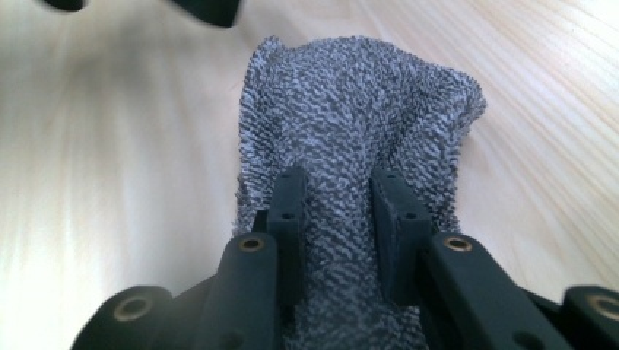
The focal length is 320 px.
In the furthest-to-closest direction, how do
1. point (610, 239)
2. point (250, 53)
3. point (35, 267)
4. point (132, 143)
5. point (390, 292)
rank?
point (250, 53) → point (132, 143) → point (35, 267) → point (610, 239) → point (390, 292)

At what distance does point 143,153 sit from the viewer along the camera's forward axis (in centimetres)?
15.9

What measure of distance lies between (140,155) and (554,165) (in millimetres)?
188

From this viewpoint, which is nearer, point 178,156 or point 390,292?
point 390,292

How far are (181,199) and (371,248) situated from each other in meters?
0.10

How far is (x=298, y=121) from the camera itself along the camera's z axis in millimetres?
93

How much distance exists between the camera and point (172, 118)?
168 millimetres

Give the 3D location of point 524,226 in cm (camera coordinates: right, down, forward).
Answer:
(8.2, 2.0, 11.9)

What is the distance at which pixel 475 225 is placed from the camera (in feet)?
0.40

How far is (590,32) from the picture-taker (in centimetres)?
16.6

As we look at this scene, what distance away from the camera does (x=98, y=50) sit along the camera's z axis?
20.8 centimetres

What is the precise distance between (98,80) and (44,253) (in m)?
0.11

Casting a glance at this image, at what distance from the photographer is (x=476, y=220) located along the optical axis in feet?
0.40

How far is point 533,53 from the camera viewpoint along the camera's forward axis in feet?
0.54

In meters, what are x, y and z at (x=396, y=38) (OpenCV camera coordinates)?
(0.050, -0.077, 0.179)

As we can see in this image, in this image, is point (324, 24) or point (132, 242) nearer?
point (132, 242)

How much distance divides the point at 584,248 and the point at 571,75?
90 mm

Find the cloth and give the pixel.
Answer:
[351, 94]
